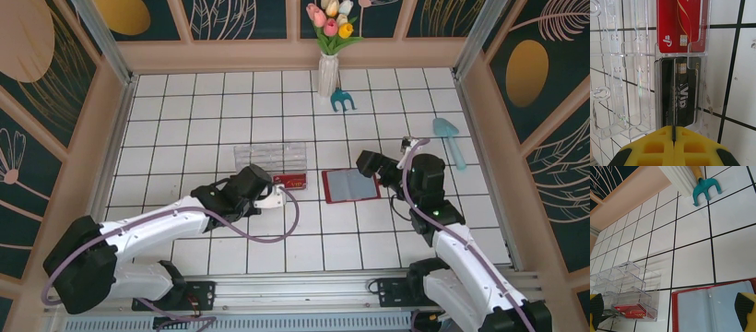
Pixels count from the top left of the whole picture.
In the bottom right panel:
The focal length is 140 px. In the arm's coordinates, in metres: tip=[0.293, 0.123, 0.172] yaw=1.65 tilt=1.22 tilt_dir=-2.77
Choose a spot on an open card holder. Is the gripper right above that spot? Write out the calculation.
Open card holder: at (712, 307)
Where the gripper would land: (738, 327)
Error right in the picture ≈ -0.031 m
Error up in the picture ≈ 0.031 m
Picture right, in the arm's axes = (cos(yaw), sin(yaw)) = (cos(1.65), sin(1.65)) = (-0.079, 0.997)
Picture up, in the arm's axes = (-sin(yaw), cos(yaw)) = (-0.997, -0.079)
Move = error right * picture right + error up * picture up = -0.031 * (-0.079, 0.997) + 0.031 * (-0.997, -0.079) = (-0.028, -0.033) m
Goal = tip + move = (0.293, 0.123) + (-0.028, -0.033) = (0.265, 0.090) m
Length of the move = sqrt((-0.028)^2 + (-0.033)^2) = 0.043 m
Lined up (within 0.02 m)? 0.043 >= 0.02, so no
